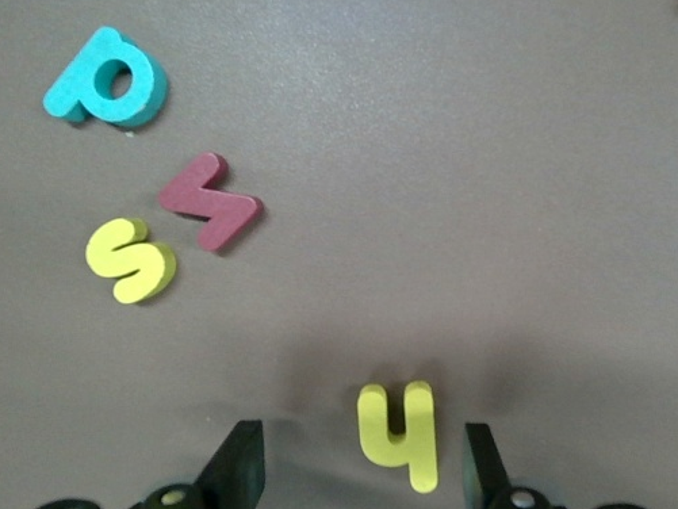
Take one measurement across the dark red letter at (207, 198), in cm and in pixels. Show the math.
Real size ≈ 2.5 cm
Opposite edges: (181, 170), (239, 233)
Apparent size = √((239 − 181)² + (233 − 170)²) = 86 px
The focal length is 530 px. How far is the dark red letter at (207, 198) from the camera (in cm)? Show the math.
Distance = focal length × real size ÷ apparent size = 530 × 2.5 ÷ 86 = 15.4 cm
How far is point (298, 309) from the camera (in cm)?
16.6
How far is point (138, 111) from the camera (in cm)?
15.4
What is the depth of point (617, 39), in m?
0.159
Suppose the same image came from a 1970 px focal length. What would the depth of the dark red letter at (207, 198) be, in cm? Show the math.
Distance = focal length × real size ÷ apparent size = 1970 × 2.5 ÷ 86 = 57.3 cm
